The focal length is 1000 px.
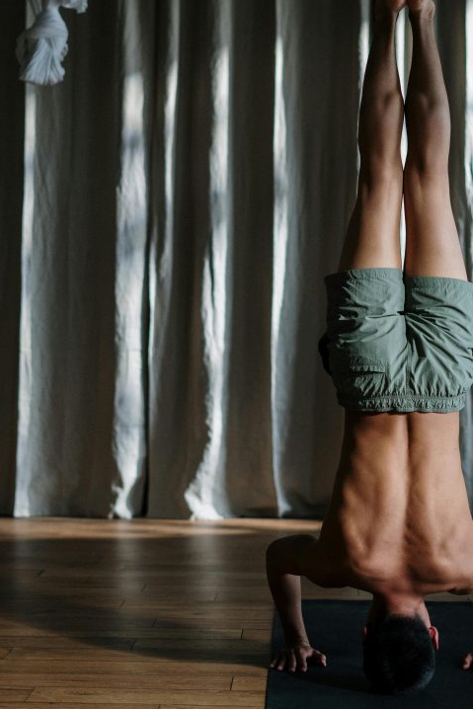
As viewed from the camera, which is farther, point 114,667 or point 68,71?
point 68,71

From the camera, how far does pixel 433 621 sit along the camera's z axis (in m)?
2.80

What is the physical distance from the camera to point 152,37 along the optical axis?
4.07 meters

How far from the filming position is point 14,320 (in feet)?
13.7

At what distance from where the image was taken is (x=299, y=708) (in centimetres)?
217

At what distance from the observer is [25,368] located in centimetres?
411

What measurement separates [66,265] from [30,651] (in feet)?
6.40

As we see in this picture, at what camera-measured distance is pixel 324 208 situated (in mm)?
4079

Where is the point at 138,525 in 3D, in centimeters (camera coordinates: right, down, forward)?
(-38, 67, 400)

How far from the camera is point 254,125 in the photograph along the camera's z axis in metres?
4.08

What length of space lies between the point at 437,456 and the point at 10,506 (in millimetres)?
2441

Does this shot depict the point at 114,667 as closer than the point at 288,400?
Yes

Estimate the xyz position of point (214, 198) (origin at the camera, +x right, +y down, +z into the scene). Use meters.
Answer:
(-0.09, -0.63, 4.03)

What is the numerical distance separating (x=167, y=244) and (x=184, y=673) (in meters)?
2.06

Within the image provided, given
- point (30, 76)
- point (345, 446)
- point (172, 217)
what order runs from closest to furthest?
point (345, 446) < point (30, 76) < point (172, 217)

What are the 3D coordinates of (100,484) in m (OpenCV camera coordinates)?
(-0.56, 0.53, 4.16)

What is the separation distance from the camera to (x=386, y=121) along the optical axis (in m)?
2.39

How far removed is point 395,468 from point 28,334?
2.26 meters

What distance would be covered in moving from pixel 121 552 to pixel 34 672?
118cm

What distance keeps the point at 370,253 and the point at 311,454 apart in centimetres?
192

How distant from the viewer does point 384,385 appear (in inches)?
86.0

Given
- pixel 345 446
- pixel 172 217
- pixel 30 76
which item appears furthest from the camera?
pixel 172 217

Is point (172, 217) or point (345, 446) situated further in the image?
point (172, 217)
